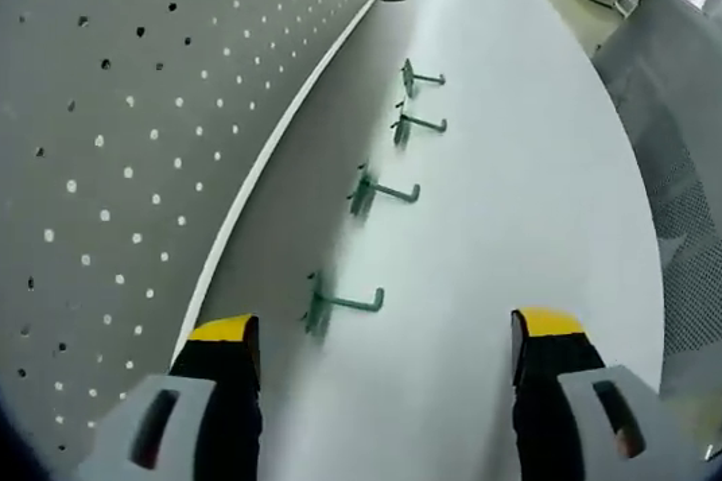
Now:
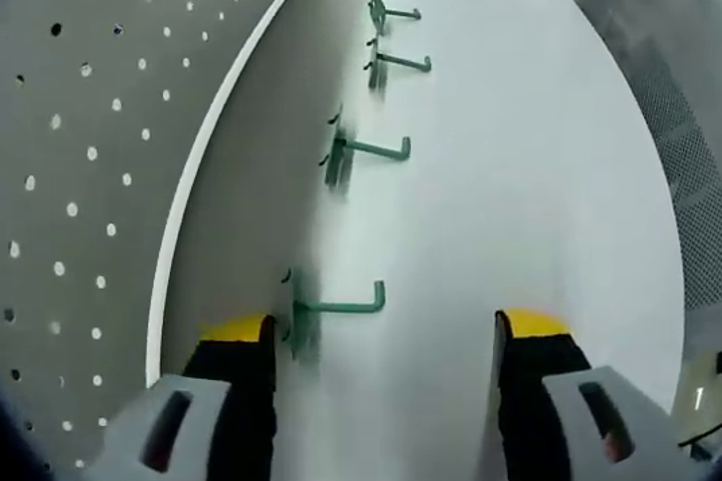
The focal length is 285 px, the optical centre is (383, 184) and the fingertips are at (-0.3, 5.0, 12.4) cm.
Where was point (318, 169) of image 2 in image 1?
[346, 201]
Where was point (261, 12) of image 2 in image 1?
[312, 68]
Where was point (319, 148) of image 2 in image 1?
[348, 186]
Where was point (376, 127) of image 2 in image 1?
[396, 174]
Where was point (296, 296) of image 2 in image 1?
[317, 289]
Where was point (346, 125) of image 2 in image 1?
[371, 171]
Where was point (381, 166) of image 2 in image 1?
[395, 204]
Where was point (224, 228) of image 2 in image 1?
[266, 234]
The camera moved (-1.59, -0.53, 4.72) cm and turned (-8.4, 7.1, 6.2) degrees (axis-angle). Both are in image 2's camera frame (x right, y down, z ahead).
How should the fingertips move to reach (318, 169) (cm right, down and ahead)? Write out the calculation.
Same point in image 1: (346, 201)
Lens distortion: small
Without the rotation = (346, 201) rotated by (8.4, -7.1, -6.2) degrees = (309, 165)
Disparity in x = 309 - 318 = -9 px, too small to triangulate
Depth by eye ≈ 15.4 cm
Right of the camera = (x - centre x) × depth / focal length = (318 - 383) × 15.4 / 285 = -3.5 cm
Down from the camera = (y - centre y) × depth / focal length = (169 - 184) × 15.4 / 285 = -0.8 cm
From the fingertips = (right, down, depth) - fingertips = (-3.5, -0.8, 15.4) - (-0.3, 5.0, 12.4) = (-3.2, -5.8, 3.0) cm
If I closed now, would that point be between the fingertips? no
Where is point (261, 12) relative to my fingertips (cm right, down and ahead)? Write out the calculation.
Same point in image 1: (312, 68)
Lens distortion: too large to triangulate
Depth by eye ≈ 20.6 cm
Right of the camera ≈ -10.9 cm
Down from the camera ≈ -15.4 cm
From the fingertips = (right, down, depth) - fingertips = (-10.9, -15.4, 20.6) - (-0.3, 5.0, 12.4) = (-10.6, -20.4, 8.2) cm
If I closed now, would that point be between the fingertips? no
